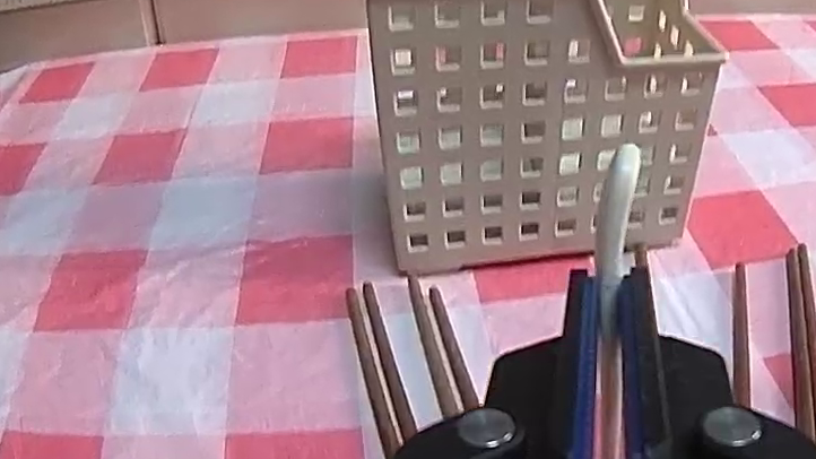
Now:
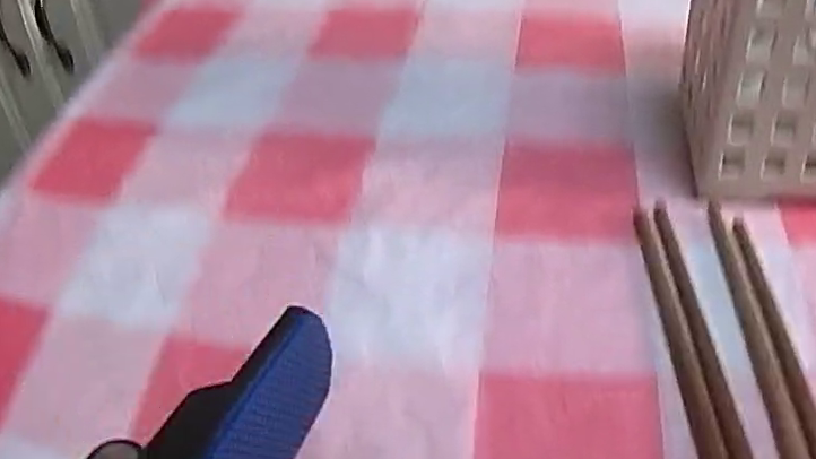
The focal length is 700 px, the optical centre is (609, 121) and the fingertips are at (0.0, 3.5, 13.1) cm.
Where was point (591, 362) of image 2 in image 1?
[309, 419]
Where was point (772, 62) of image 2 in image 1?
[424, 156]
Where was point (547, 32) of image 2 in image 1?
[290, 133]
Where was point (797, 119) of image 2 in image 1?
[463, 199]
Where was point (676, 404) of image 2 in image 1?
[377, 448]
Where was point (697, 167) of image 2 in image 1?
[396, 247]
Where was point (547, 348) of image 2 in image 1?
[275, 411]
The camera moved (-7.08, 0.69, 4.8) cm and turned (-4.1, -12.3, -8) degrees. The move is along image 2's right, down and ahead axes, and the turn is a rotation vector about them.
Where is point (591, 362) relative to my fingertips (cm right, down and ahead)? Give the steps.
Same point in image 1: (309, 419)
Lens distortion: too large to triangulate
Estimated depth: about 21.4 cm
Right of the camera: about -0.6 cm
Down from the camera: about 7.7 cm
Offset = (right, down, depth) - fingertips = (-0.6, 7.7, 21.4) - (0.0, 3.5, 13.1) = (-0.6, 4.2, 8.3) cm
If I closed now, would that point be between the fingertips? no
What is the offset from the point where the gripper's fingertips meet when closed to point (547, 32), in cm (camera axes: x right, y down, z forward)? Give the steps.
Same point in image 1: (290, 133)
Lens distortion: too large to triangulate
Estimated depth: about 37.8 cm
Right of the camera = (x - centre x) * depth / focal length = (547 - 609) * 37.8 / 700 = -3.3 cm
Down from the camera = (y - centre y) * depth / focal length = (32 - 121) * 37.8 / 700 = -4.8 cm
Offset = (right, down, depth) - fingertips = (-3.3, -4.8, 37.8) - (0.0, 3.5, 13.1) = (-3.3, -8.3, 24.7) cm
If I closed now, would that point be between the fingertips? no
